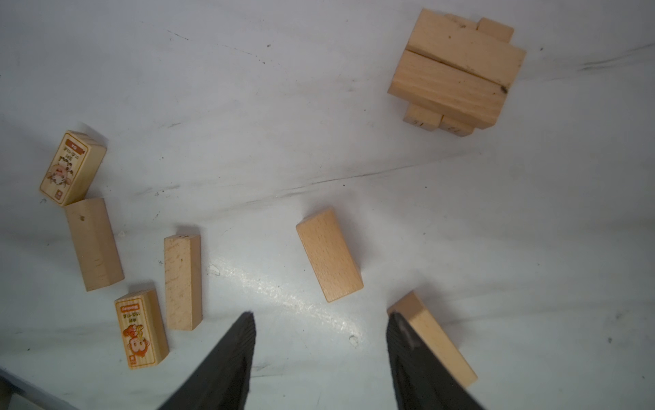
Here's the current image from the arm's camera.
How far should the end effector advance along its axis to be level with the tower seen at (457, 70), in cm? 11.3
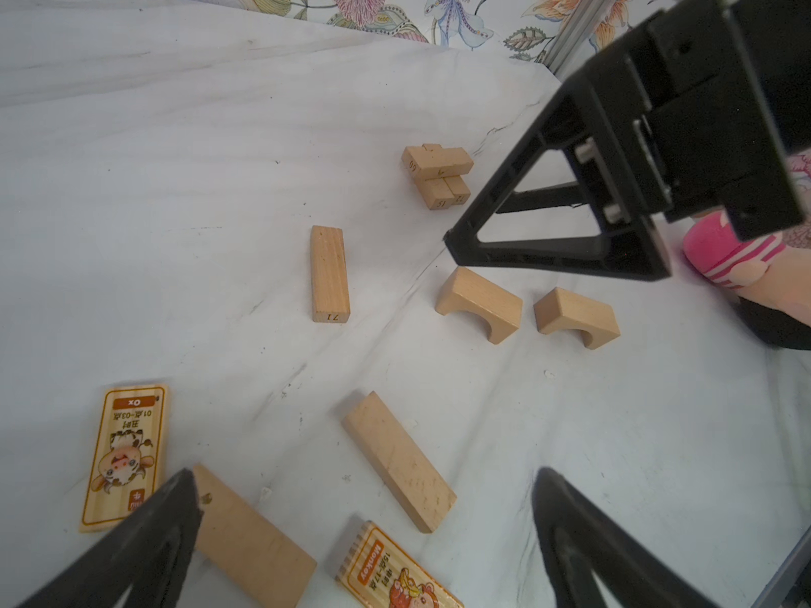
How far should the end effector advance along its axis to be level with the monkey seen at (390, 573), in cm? 3.3
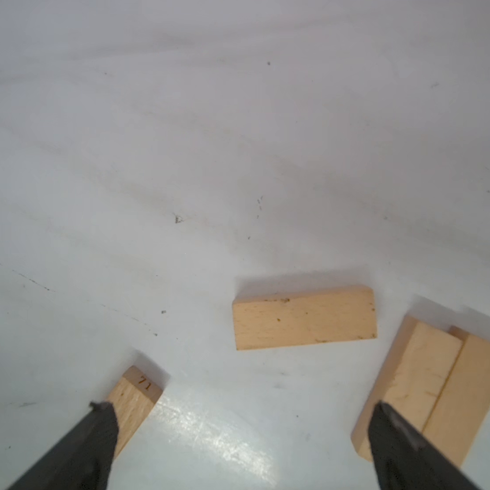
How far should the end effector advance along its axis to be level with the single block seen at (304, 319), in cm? 6.3
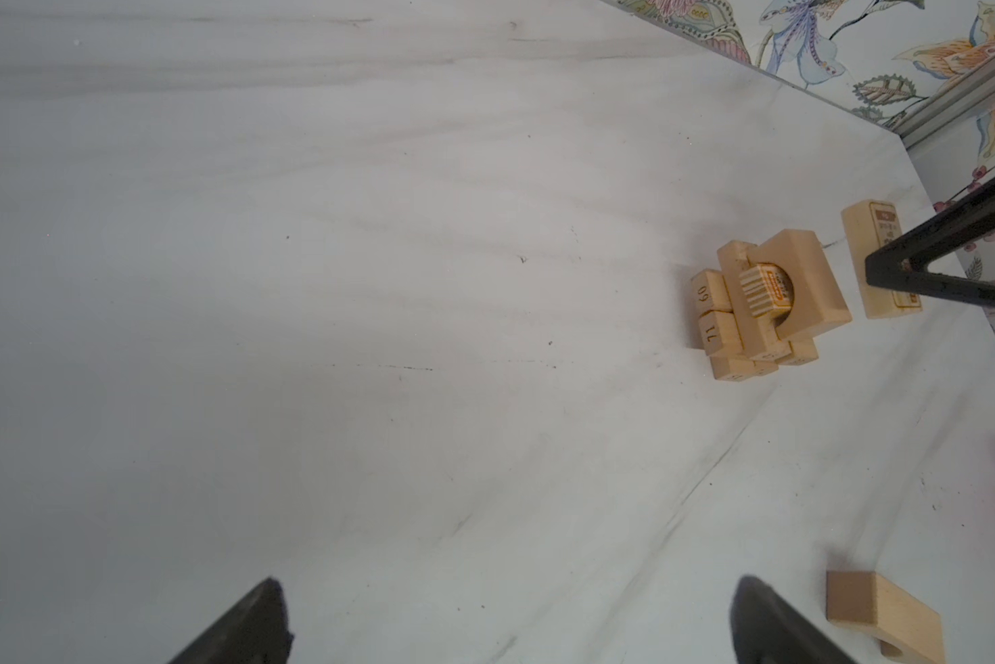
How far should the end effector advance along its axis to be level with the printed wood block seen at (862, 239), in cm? 18.3
